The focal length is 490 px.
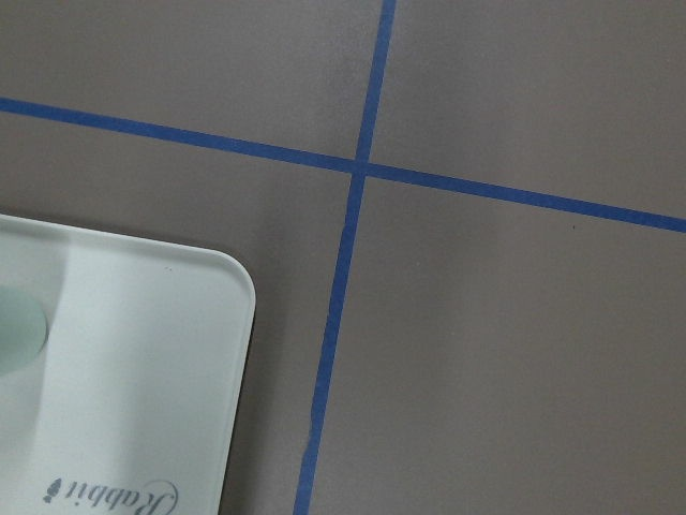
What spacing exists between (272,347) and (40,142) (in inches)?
8.85

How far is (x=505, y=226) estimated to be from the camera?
366 mm

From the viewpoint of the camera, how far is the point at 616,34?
383 millimetres

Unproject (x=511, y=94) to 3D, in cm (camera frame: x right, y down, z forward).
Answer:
(12.8, -12.2, 37.5)

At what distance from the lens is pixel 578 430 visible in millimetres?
355

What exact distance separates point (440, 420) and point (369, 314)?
0.294ft

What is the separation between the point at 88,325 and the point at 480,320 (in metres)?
0.278

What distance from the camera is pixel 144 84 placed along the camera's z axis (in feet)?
1.197

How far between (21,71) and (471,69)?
0.334 metres

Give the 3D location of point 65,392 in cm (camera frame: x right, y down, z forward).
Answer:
(-19.1, 9.4, 34.0)

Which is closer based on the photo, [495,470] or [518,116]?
[495,470]

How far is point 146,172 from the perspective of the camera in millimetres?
359

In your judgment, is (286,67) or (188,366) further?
(286,67)

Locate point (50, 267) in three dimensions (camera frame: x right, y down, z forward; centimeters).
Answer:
(-20.6, 0.8, 34.7)

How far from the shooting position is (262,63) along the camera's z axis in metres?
0.370

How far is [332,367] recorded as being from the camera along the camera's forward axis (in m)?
0.352

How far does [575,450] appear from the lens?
354 mm

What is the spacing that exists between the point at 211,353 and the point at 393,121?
0.703 feet

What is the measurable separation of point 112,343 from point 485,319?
265 mm

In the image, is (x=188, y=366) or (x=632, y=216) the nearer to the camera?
(x=188, y=366)

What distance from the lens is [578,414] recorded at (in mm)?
356
